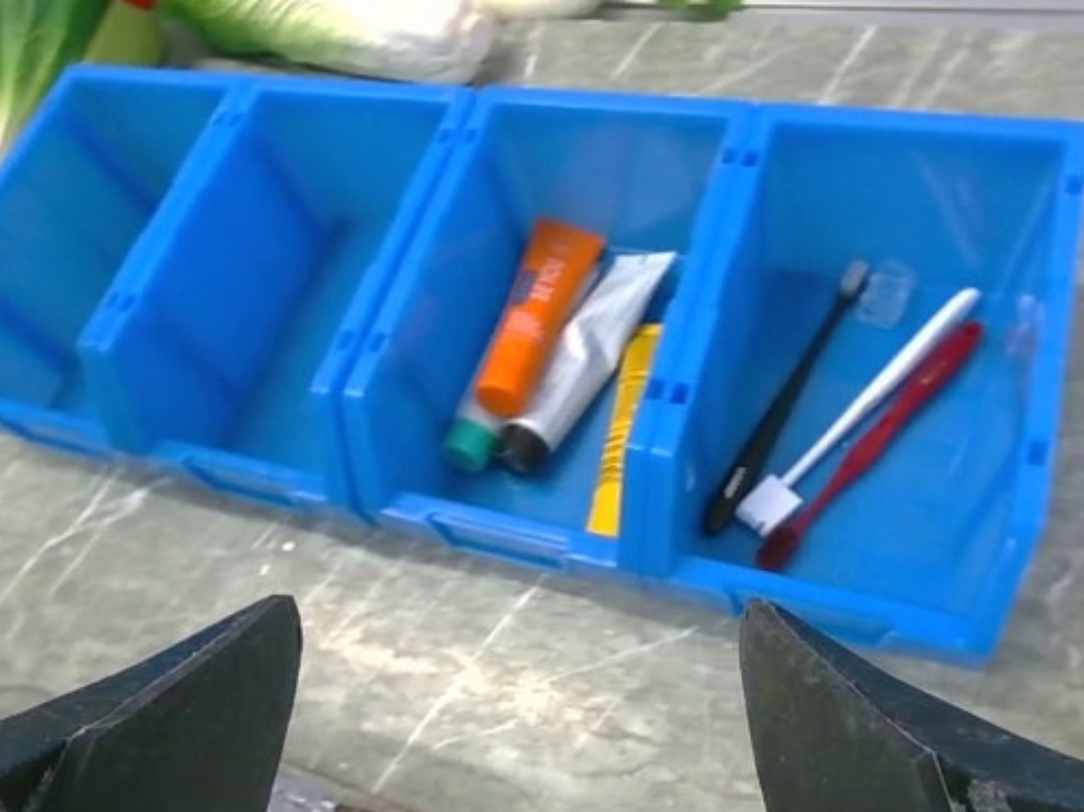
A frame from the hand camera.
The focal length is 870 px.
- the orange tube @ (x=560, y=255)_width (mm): 32
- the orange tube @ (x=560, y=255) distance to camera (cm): 52
